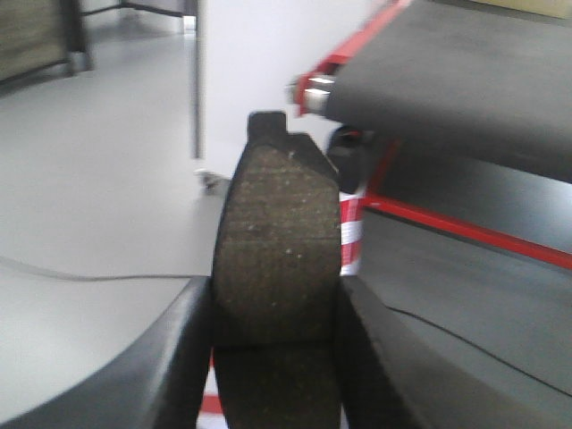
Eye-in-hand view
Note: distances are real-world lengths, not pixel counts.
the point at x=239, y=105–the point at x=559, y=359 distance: 131 cm
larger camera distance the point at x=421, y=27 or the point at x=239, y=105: The point at x=239, y=105
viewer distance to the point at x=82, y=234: 162 cm
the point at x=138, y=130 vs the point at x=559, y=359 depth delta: 94 cm
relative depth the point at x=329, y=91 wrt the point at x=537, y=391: -34 cm
